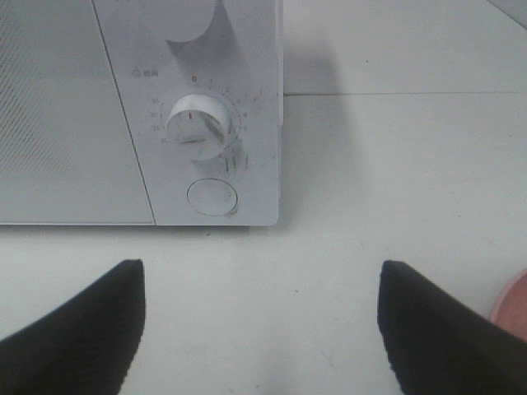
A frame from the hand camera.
Given the gripper's current pointing direction, how far ahead of the fingertips is the microwave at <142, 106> (centimeters)? Roughly is fine. Say it as you would aloud.

fifteen centimetres

Say how the jaws should travel, in their own frame, to arrive at the knob at <200, 125>. In centimeters, please. Roughly is fine. Say it as you would aloud.

three centimetres left, two centimetres up, thirteen centimetres forward

Project the fingertip-to-small round button at <212, 197> vector onto the approach axis: how long is it (centimeters)? Roughly is fine. Say it as you would aloud.

seventeen centimetres

Looking at the gripper, is the small round button at <212, 197> off to its left or its right?

left

aim check on the microwave, tolerance 3 centimetres
Yes or no?

no

